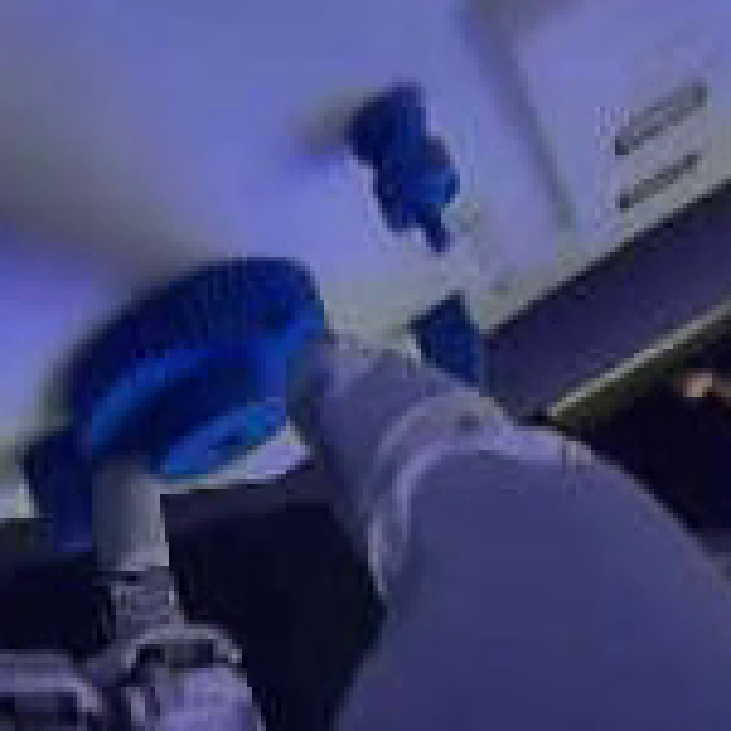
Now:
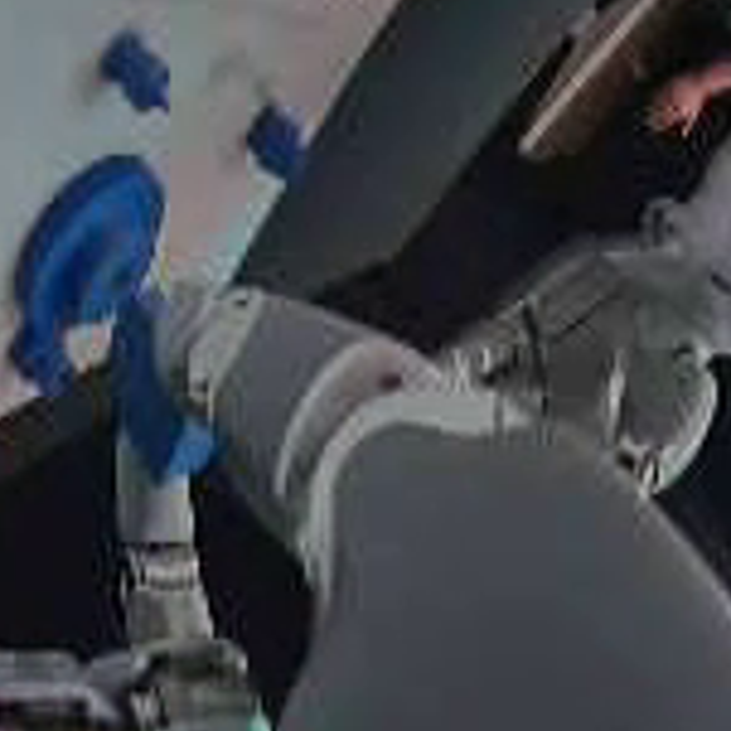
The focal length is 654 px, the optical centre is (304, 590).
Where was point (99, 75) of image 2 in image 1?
[347, 132]
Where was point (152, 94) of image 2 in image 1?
[430, 207]
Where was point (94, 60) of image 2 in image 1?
[355, 107]
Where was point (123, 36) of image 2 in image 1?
[406, 94]
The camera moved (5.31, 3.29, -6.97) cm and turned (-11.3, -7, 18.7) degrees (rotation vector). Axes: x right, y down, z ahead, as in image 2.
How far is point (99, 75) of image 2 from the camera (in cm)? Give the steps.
Same point in image 1: (347, 132)
Lens distortion: too large to triangulate
Depth by eye ≈ 15.6 cm
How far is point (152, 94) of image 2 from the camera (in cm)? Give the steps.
Same point in image 1: (430, 207)
Lens distortion: too large to triangulate
Depth by eye ≈ 15.6 cm
